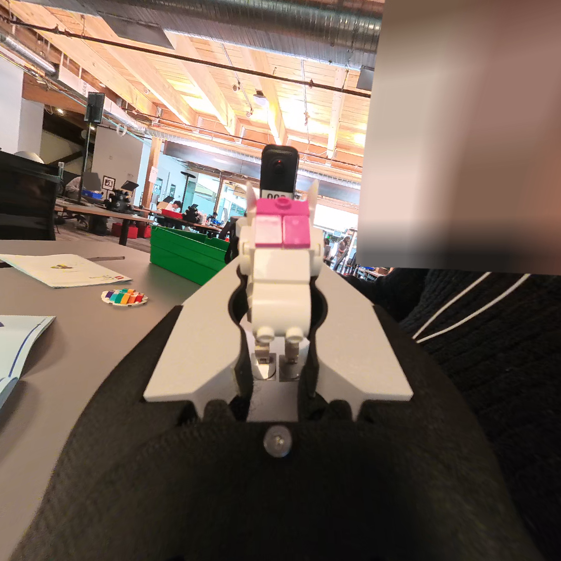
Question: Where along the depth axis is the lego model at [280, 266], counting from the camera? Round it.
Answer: 3 inches.

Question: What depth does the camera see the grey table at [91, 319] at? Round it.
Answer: 12 inches.

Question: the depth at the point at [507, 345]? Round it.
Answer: 7 inches.

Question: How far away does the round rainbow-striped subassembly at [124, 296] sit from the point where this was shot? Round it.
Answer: 15 inches.

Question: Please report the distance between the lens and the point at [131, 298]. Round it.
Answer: 15 inches.

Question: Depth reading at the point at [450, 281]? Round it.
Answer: 10 inches.

